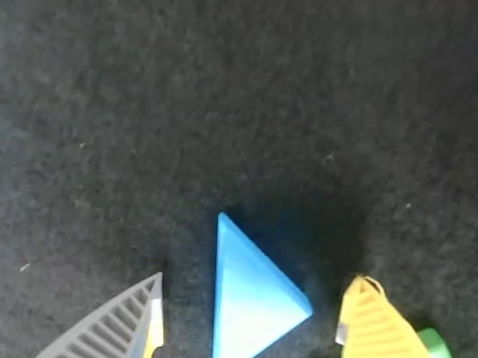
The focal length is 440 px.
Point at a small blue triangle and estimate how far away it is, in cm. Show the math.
Position in the image: (252, 303)
Edge pixels: (215, 298), (308, 301)
Size in pixels = √((308 − 215)² + (301 − 298)²) = 93 px
Real size ≈ 2.3 cm
Distance = focal length × real size ÷ size in pixels = 440 × 2.3 ÷ 93 = 10.9 cm
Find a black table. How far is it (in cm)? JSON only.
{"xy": [84, 107], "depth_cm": 10.0}
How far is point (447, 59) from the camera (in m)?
0.091
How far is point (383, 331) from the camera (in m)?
0.099
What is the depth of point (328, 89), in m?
0.095
